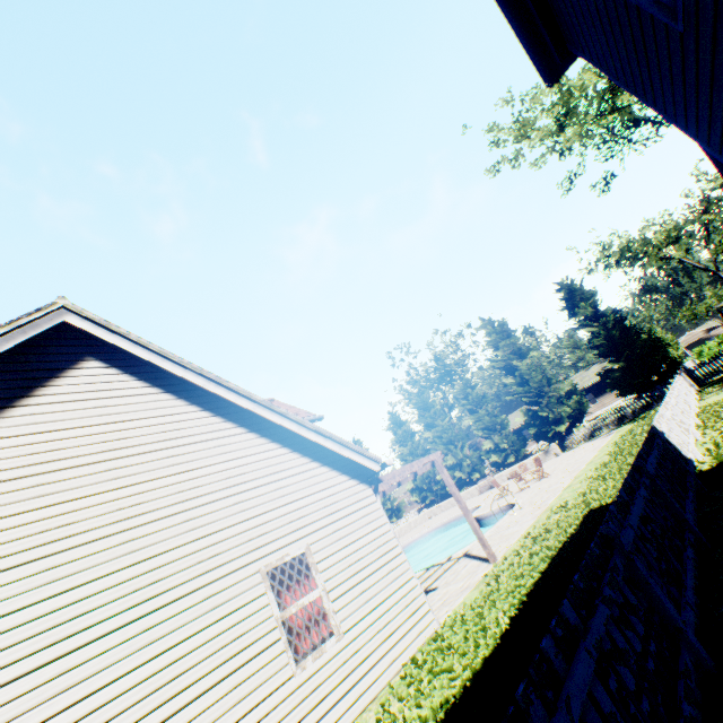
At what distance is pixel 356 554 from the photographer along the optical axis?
7172mm

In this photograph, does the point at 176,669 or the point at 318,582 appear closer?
the point at 176,669

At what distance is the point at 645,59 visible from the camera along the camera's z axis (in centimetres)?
386

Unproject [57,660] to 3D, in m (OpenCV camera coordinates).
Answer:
(-3.48, 3.42, 4.14)

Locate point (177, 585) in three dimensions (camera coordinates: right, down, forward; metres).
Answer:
(-2.64, 3.23, 5.20)

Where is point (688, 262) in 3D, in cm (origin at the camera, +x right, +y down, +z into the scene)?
(3650, -1103, 4034)

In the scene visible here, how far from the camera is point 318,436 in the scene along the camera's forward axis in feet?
25.7

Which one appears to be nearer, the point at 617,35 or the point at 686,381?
the point at 617,35

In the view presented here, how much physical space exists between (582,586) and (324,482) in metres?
5.59

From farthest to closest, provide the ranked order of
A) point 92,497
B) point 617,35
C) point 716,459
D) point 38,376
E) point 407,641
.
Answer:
point 716,459 > point 407,641 > point 38,376 > point 92,497 > point 617,35

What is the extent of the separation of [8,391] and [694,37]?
8.90 meters

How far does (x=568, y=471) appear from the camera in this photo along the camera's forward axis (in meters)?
17.9

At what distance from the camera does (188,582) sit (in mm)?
5293

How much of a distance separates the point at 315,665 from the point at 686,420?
12.3 meters

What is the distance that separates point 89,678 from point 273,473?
358 centimetres

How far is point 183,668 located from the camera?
4.72 meters

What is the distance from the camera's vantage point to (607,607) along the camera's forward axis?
9.06 ft

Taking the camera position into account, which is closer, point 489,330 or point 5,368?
point 5,368

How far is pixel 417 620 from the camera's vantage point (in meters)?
7.10

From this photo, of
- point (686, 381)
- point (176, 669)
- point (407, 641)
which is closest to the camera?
point (176, 669)

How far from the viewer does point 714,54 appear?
2.93m

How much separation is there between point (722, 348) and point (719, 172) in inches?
1975

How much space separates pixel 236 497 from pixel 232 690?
260 centimetres
